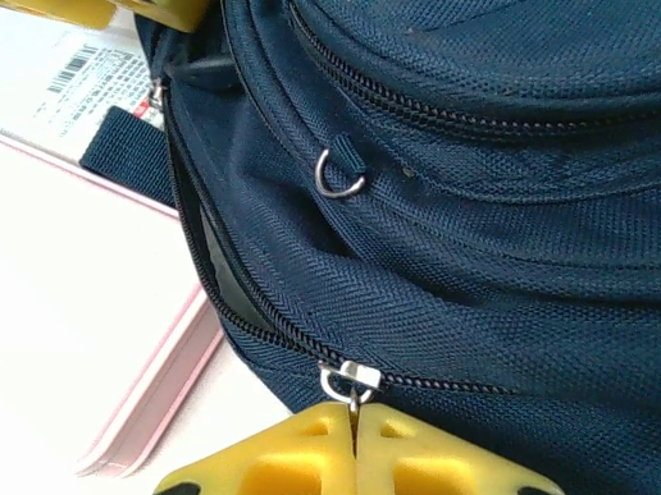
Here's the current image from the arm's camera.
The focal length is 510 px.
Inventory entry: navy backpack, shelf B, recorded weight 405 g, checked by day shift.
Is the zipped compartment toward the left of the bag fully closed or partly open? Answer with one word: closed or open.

Open

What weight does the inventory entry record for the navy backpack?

The entry records a weight of 405 g.

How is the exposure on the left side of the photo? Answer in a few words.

Very bright, overexposed

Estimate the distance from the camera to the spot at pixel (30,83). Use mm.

275 mm

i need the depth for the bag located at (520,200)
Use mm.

97 mm

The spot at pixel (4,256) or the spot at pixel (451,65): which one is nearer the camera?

The spot at pixel (451,65)

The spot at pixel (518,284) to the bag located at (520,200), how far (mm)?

17 mm

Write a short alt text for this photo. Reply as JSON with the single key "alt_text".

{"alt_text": "Yellow gripper fingers at a zipper pull on a dark blue fabric bag, with a white and pink object beside it"}

